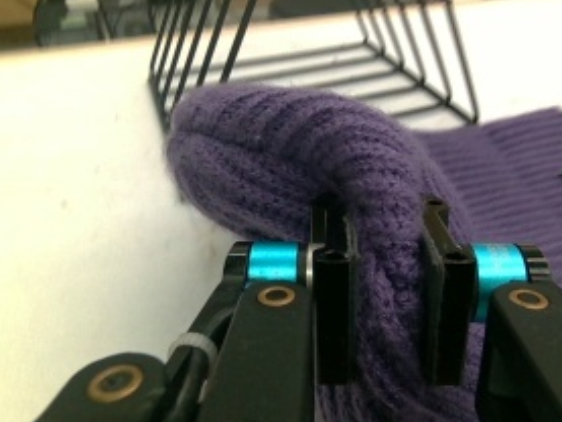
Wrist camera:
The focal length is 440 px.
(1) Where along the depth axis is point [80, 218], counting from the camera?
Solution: Roughly 9.1 inches
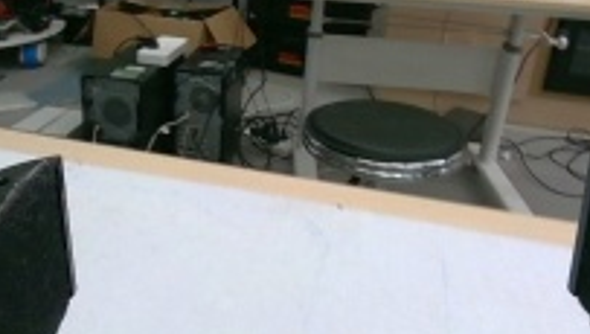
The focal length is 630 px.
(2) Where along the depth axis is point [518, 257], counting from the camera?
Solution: Roughly 16.0 inches
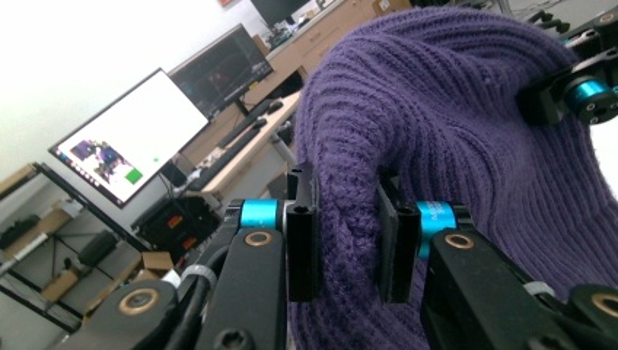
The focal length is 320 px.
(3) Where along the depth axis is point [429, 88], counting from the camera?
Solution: Roughly 5.3 inches
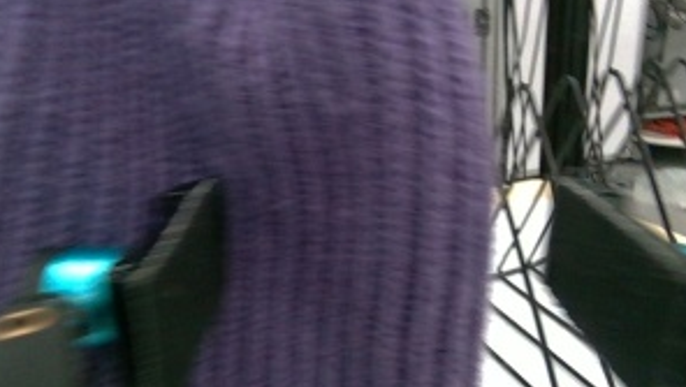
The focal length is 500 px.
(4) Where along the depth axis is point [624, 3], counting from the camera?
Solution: Roughly 78.9 inches
